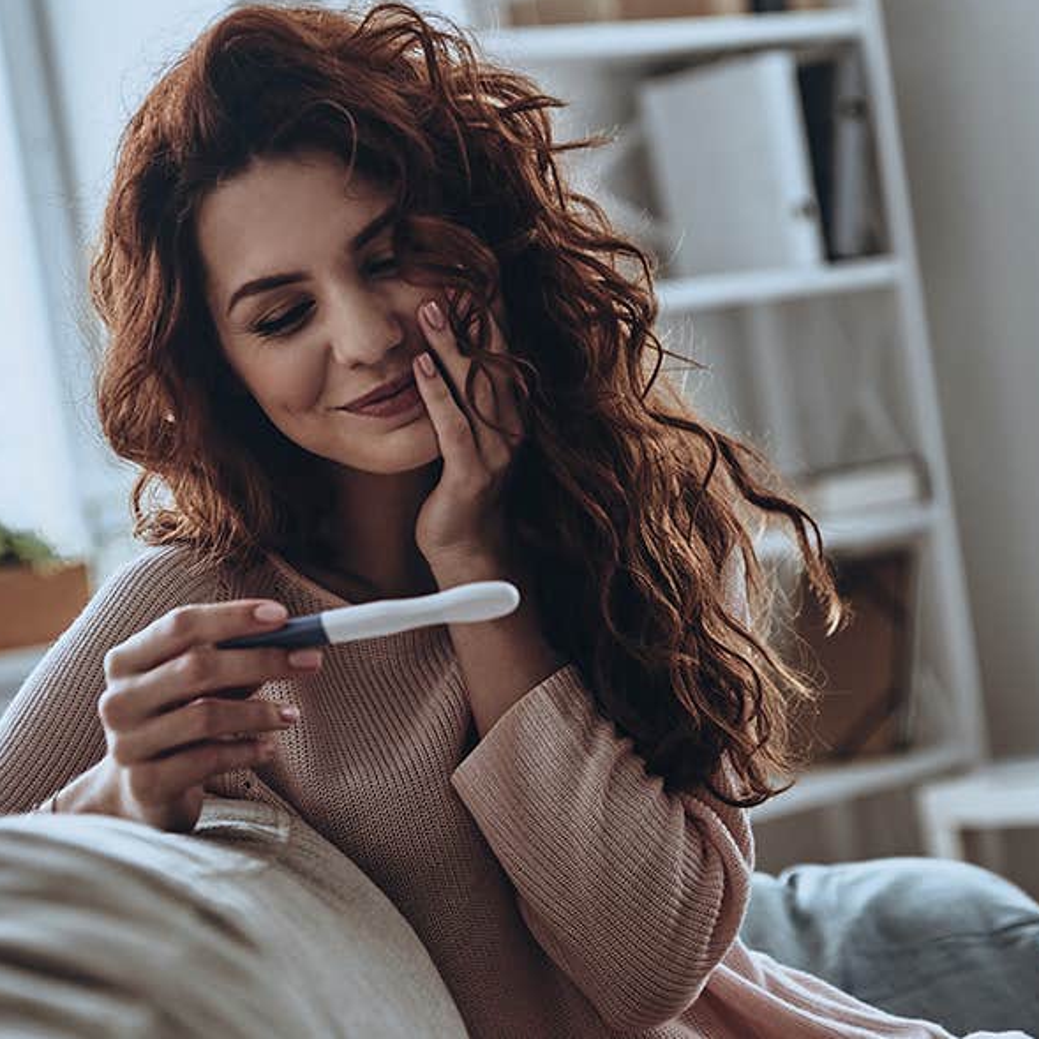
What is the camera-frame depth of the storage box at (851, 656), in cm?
344.3
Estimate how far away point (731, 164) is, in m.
3.336
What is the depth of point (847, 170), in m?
3.393
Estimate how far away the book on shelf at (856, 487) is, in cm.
337.5
